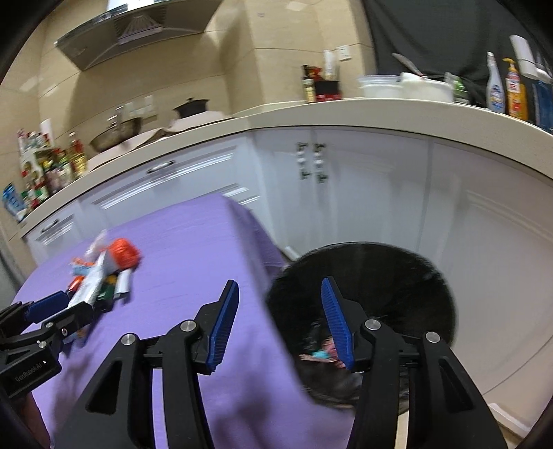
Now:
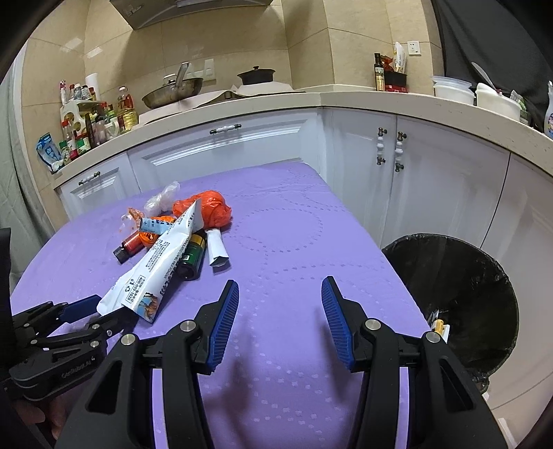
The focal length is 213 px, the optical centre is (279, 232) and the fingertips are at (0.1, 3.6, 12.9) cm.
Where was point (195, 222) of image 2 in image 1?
[108, 266]
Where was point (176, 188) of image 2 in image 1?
[105, 235]
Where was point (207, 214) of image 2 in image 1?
[118, 258]
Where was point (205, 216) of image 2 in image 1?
[118, 260]
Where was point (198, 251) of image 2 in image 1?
[111, 289]
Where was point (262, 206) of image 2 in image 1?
[167, 244]
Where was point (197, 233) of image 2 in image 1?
[113, 275]
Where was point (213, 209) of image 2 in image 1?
[120, 254]
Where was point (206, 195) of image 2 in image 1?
[117, 242]
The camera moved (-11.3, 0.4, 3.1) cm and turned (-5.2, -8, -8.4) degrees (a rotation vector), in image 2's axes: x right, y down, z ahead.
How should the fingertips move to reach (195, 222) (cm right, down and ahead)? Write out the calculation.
Match in image 1: (108, 266)
Lens distortion: too large to triangulate
Depth by eye: about 21.6 cm
Right of the camera: about -9.1 cm
Down from the camera: about -1.1 cm
From the fingertips = (right, down, depth) - fingertips = (-9.1, -1.1, 21.6) - (0.1, 3.6, 12.9) = (-9.2, -4.7, 8.7) cm
Between the fingers? no
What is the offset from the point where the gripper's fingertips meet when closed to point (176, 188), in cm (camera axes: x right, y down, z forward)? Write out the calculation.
Match in image 1: (105, 235)
Lens distortion: too large to triangulate
Depth by eye: about 31.0 cm
Right of the camera: about -16.8 cm
Down from the camera: about -7.1 cm
From the fingertips = (right, down, depth) - fingertips = (-16.8, -7.1, 31.0) - (0.1, 3.6, 12.9) = (-16.9, -10.7, 18.1) cm
Between the fingers? no
